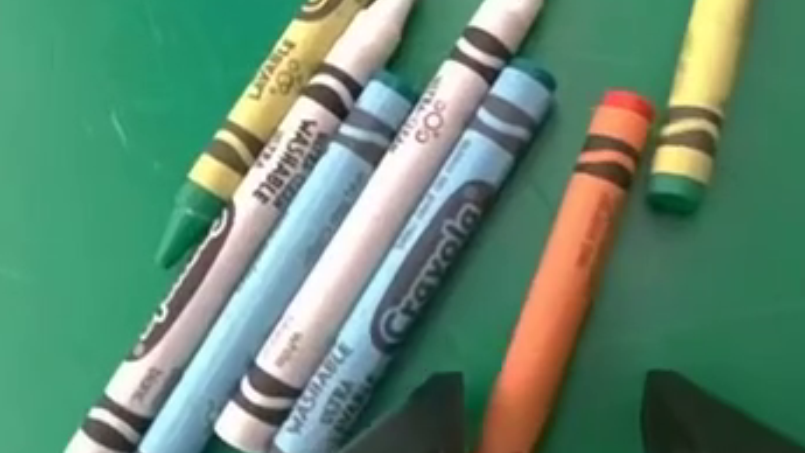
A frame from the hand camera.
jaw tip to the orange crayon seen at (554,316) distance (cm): 1.3
